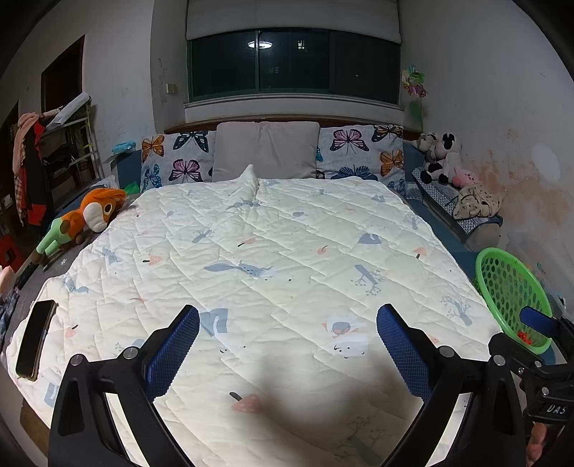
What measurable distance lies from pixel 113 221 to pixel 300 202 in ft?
1.595

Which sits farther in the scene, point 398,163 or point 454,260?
point 398,163

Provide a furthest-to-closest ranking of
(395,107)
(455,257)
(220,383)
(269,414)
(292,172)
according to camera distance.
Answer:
1. (395,107)
2. (292,172)
3. (455,257)
4. (220,383)
5. (269,414)

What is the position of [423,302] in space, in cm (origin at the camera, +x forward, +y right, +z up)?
(25.3, 18.7, -7.9)

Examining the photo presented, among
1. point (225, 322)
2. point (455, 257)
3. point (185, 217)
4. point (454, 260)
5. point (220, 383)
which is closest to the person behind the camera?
point (220, 383)

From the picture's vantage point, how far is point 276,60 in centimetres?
150.4

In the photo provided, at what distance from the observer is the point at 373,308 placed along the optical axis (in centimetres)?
25.3

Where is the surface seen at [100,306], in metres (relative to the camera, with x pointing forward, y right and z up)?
(0.240, -0.284, -0.096)

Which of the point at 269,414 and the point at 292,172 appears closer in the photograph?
the point at 269,414

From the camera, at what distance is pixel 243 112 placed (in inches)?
66.43

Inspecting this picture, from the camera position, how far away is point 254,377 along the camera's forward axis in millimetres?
188

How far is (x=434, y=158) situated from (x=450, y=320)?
132.0cm

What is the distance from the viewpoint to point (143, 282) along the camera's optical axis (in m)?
0.292

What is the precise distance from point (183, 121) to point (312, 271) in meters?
2.038

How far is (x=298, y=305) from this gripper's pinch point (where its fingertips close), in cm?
14.0

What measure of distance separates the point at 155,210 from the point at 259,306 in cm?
40.6

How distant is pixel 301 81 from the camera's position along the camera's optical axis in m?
1.627

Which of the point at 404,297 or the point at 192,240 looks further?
the point at 192,240

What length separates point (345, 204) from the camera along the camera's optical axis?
48.2 cm

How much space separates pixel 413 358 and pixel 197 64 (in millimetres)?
2440

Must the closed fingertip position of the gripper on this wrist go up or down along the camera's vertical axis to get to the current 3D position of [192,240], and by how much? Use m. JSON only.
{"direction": "up", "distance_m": 0.043}

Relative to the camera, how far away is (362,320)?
24.0cm

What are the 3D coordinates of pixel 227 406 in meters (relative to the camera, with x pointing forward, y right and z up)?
(0.160, -0.054, -0.151)

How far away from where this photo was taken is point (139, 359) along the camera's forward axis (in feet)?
0.199

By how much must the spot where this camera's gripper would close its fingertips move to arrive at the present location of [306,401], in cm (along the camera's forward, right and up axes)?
(3.7, 1.9, -11.0)

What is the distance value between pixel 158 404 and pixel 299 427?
14.0cm

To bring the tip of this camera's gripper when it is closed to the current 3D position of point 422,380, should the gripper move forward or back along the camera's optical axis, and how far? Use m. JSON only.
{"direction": "back", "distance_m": 0.074}
